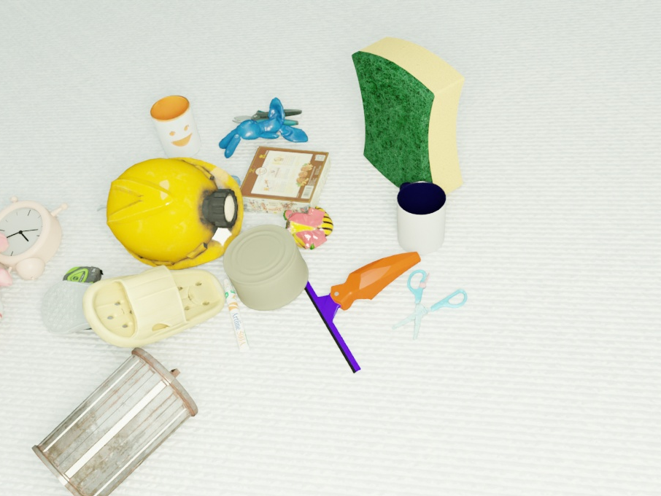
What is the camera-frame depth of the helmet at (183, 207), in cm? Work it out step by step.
Edge pixels: (106, 213), (243, 213)
Physical span parallel to the image plane ~ 23.5 cm
Span in the image = 243 - 106 = 137 px
Focal length ~ 670 px
Depth = focal length * physical span / span in the image = 670 * 23.5 / 137 = 114.9 cm
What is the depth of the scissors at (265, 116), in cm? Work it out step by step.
Edge pixels: (233, 121), (296, 121)
Physical span parallel to the image plane ~ 13.4 cm
Span in the image = 296 - 233 = 63 px
Depth = focal length * physical span / span in the image = 670 * 13.4 / 63 = 142.5 cm
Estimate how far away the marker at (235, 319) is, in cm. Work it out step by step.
Edge pixels: (227, 278), (243, 352)
Physical span parallel to the image plane ~ 12.5 cm
Span in the image = sqrt((243 - 227)**2 + (352 - 278)**2) = 76 px
Depth = focal length * physical span / span in the image = 670 * 12.5 / 76 = 110.2 cm
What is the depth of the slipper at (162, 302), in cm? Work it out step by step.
Edge pixels: (86, 321), (222, 288)
Physical span parallel to the image plane ~ 21.4 cm
Span in the image = sqrt((222 - 86)**2 + (321 - 288)**2) = 140 px
Depth = focal length * physical span / span in the image = 670 * 21.4 / 140 = 102.4 cm
